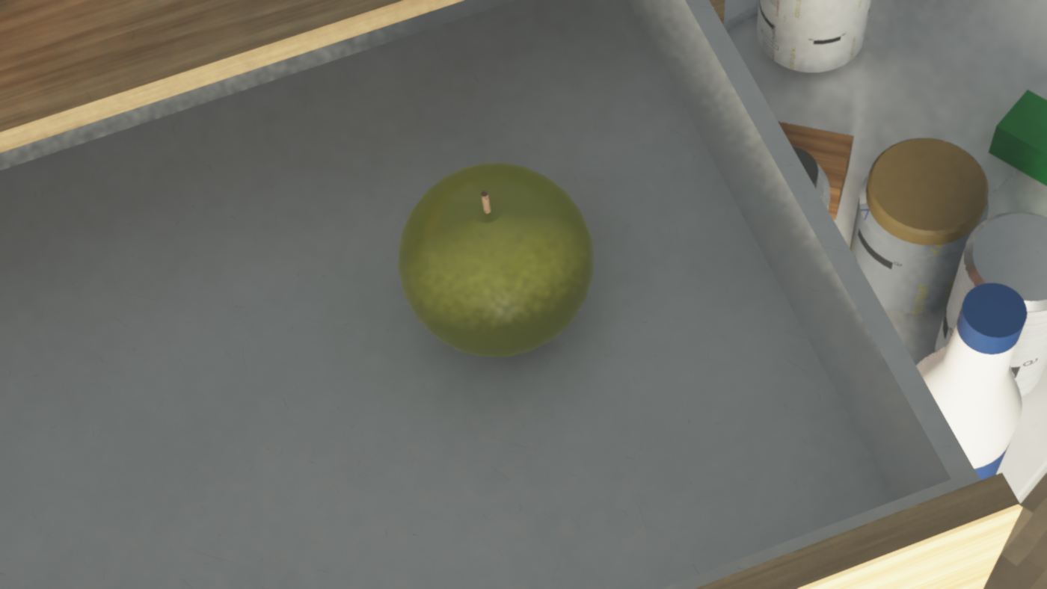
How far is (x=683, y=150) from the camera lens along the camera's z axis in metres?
0.628

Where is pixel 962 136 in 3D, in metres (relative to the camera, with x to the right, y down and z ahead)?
(0.297, -0.107, 1.081)

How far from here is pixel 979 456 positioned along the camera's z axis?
0.824m

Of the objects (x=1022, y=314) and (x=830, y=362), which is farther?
(x=1022, y=314)

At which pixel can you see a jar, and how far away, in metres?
[917,221], 0.938 metres

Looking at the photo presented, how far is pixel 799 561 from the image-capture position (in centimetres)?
45.7

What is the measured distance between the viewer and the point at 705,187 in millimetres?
618

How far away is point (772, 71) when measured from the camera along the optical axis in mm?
1121

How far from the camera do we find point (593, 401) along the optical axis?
0.575m

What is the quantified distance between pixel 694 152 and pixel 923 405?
17.0 centimetres

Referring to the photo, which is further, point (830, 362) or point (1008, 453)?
point (1008, 453)

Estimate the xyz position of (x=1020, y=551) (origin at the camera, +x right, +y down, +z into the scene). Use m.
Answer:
(0.591, 0.305, 1.894)

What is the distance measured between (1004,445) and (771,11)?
37.9cm

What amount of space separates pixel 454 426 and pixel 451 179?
0.089 metres

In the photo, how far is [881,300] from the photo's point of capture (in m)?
1.008

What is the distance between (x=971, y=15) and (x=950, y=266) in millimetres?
255

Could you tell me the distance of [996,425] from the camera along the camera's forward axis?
2.655 ft

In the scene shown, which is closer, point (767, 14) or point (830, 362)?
point (830, 362)
